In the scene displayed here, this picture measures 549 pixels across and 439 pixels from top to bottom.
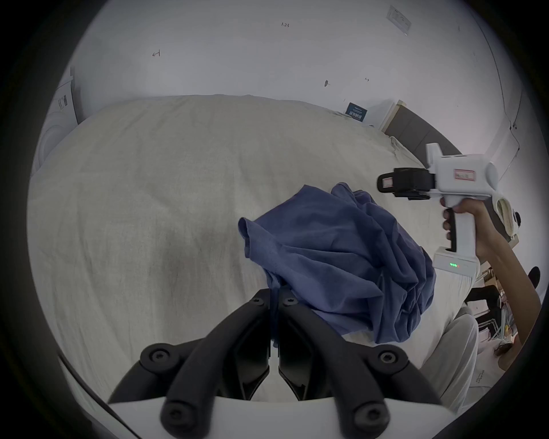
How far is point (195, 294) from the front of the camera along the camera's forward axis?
0.515 feet

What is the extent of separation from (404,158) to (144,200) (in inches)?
42.63

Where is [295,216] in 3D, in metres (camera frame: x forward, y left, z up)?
(0.241, -0.030, 0.006)

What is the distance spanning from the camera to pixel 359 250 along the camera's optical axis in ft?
0.736

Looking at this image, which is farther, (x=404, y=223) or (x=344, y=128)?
(x=344, y=128)

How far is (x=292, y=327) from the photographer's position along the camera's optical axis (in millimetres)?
70

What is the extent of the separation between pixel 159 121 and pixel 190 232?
16.67 inches

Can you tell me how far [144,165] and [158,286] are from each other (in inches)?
9.24

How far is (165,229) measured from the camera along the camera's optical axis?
0.188 metres

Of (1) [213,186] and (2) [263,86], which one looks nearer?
(1) [213,186]

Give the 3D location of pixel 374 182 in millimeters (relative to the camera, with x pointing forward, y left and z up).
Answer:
(404, -288, 109)

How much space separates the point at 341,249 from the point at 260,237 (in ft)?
0.389

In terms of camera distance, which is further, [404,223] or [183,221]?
[404,223]

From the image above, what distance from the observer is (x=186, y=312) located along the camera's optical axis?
0.143 metres

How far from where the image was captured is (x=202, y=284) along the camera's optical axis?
0.544 feet

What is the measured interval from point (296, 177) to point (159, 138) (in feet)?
1.123

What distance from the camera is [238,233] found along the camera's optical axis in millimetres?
215

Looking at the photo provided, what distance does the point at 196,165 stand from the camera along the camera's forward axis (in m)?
0.268

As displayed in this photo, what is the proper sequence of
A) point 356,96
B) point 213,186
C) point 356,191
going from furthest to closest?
1. point 356,96
2. point 356,191
3. point 213,186

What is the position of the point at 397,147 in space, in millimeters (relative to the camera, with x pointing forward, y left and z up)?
(754, -761, 455)

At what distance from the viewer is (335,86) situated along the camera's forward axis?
737 millimetres

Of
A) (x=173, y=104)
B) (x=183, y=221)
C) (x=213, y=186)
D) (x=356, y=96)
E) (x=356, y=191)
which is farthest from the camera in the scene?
(x=356, y=96)

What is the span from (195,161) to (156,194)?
10.1 centimetres
